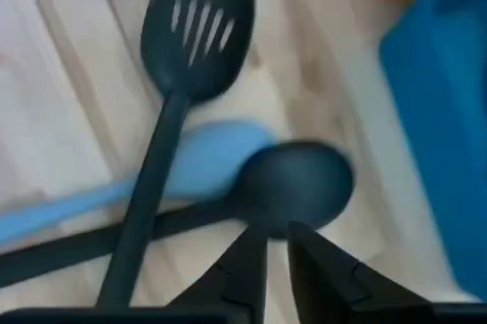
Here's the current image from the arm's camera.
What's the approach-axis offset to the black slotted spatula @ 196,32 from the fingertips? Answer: 15.9 centimetres
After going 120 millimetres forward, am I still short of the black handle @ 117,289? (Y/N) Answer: N
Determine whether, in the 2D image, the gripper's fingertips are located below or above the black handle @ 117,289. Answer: above
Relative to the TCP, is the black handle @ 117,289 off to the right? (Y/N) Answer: N
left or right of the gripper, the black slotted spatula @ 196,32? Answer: left
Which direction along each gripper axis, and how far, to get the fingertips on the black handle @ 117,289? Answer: left 9.4 centimetres, down 8.0 centimetres, forward 7.4 centimetres
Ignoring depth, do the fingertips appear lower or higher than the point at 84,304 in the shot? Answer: higher
